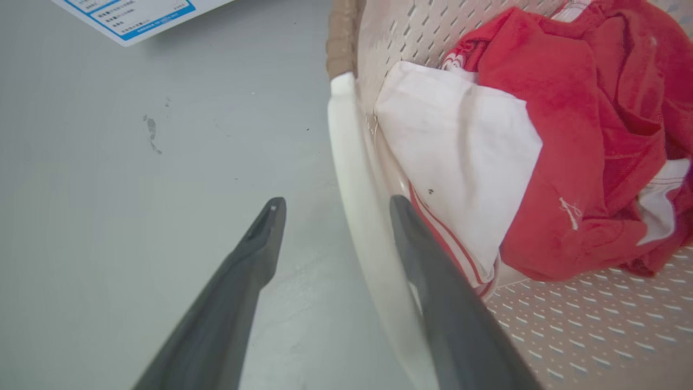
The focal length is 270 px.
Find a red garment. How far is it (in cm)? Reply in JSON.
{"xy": [597, 69], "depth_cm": 17.4}
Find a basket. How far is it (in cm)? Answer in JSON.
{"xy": [597, 326], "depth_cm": 15.9}
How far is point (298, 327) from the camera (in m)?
0.243
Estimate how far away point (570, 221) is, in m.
0.165
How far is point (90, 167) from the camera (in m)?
0.285
